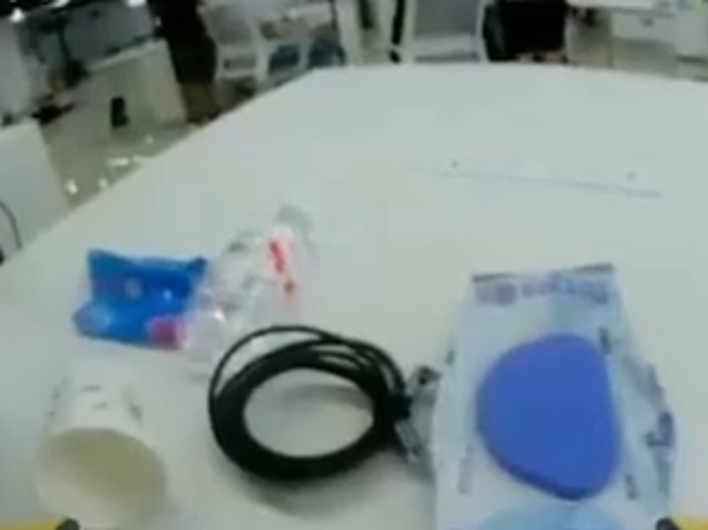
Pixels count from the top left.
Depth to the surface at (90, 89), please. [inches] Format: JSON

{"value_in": 177.7}

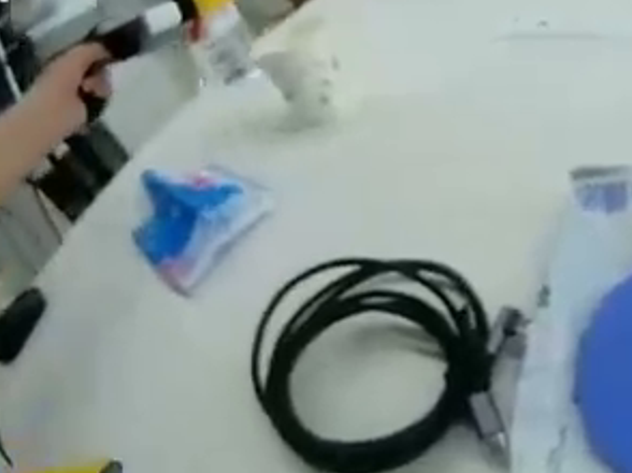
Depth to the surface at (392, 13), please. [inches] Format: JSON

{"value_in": 21.9}

